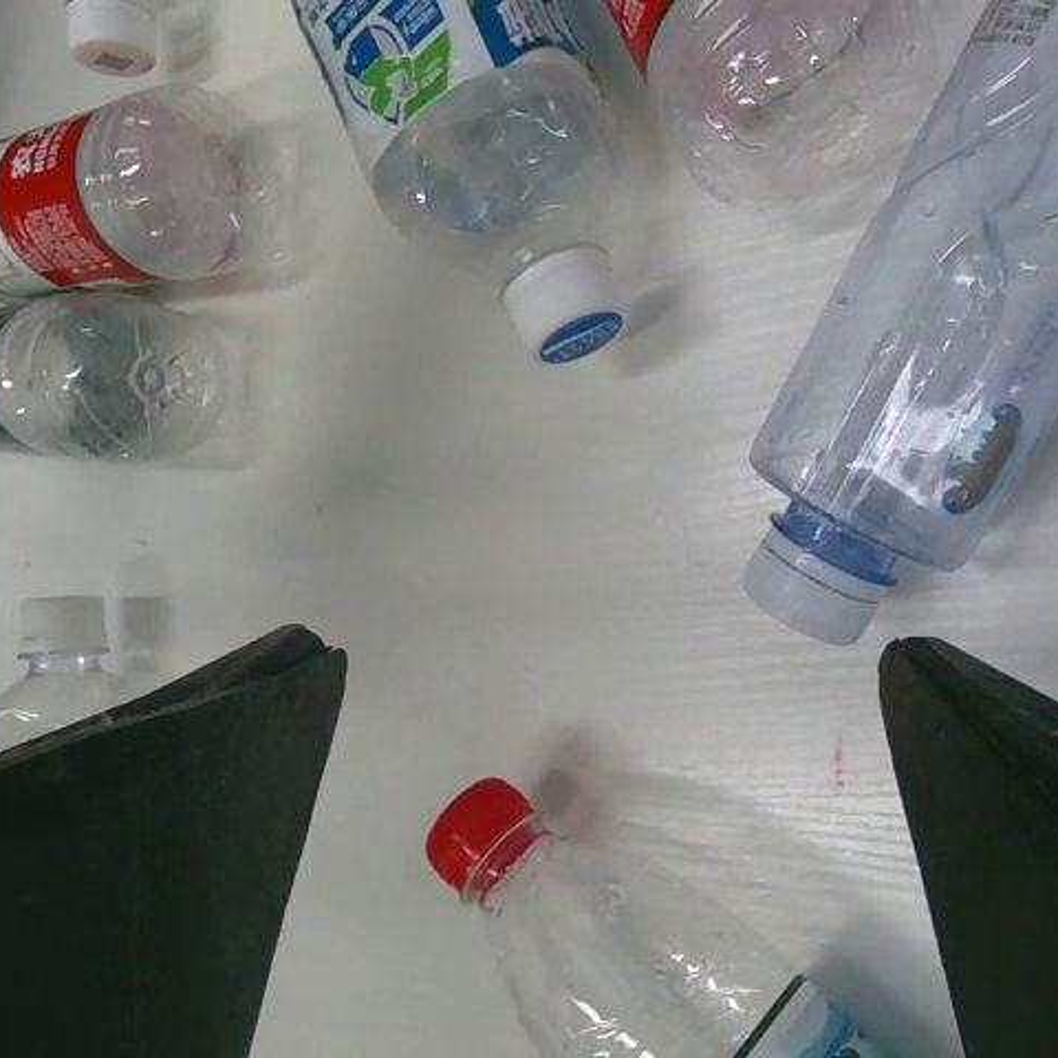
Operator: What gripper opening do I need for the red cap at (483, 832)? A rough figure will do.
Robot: 3 centimeters
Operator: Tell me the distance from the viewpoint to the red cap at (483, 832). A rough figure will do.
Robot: 27 centimeters
